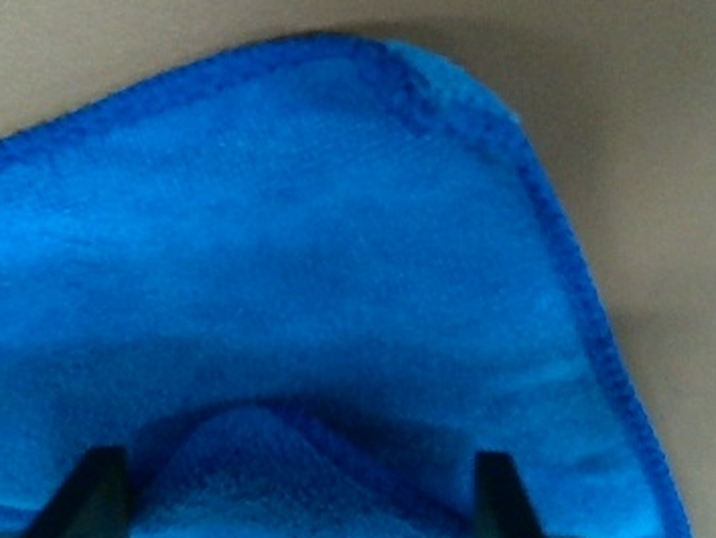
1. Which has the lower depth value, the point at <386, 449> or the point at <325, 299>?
the point at <325, 299>
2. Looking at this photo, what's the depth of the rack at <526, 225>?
I don't see any rack in this image.
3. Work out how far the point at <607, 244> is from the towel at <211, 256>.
approximately 67 mm
